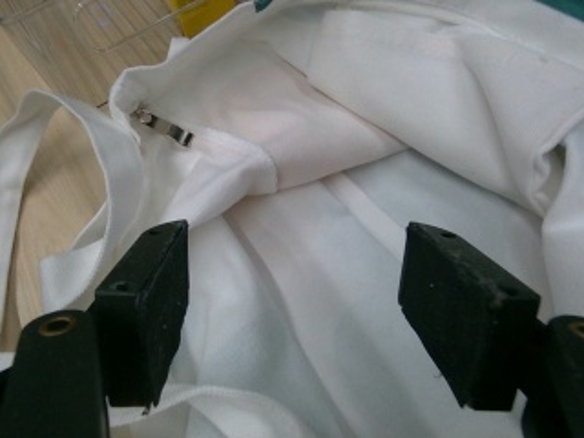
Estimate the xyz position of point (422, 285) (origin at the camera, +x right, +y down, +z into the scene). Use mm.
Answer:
(29, 15, 92)

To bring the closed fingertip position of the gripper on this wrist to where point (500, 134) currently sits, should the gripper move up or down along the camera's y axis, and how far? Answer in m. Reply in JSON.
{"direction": "up", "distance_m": 0.043}

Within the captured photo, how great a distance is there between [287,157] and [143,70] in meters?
0.080

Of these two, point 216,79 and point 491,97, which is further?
point 216,79

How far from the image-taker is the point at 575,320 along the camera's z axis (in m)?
0.071

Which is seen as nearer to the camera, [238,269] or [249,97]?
[238,269]

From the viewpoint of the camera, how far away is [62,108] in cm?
25.9

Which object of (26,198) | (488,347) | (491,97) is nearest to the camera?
(488,347)

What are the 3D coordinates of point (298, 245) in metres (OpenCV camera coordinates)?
(0.003, 0.014, 0.209)

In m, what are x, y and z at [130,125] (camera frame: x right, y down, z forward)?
(-0.078, -0.046, 0.185)

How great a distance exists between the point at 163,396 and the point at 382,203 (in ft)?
0.468

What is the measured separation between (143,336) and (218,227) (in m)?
0.131

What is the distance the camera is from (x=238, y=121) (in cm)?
22.0

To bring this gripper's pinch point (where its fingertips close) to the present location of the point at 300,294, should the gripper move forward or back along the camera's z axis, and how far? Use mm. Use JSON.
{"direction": "forward", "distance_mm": 87}

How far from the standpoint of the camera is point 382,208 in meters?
0.217

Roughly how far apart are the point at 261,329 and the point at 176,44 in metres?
0.179

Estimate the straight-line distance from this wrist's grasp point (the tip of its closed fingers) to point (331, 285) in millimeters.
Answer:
93

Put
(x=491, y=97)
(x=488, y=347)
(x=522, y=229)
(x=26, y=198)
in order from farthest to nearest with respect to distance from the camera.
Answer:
(x=26, y=198) > (x=522, y=229) > (x=491, y=97) > (x=488, y=347)

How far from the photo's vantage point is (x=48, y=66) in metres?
0.270

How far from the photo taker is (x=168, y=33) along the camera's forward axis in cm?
28.7

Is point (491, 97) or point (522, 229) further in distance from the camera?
point (522, 229)

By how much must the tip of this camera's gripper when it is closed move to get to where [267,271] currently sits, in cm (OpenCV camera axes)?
(-1.2, 2.0, 9.2)

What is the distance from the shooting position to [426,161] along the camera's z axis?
8.93 inches

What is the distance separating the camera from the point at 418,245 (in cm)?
9.4

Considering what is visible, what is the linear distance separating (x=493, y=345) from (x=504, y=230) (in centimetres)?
15.4

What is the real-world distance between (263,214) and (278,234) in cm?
1.4

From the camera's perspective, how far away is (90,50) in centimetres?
28.3
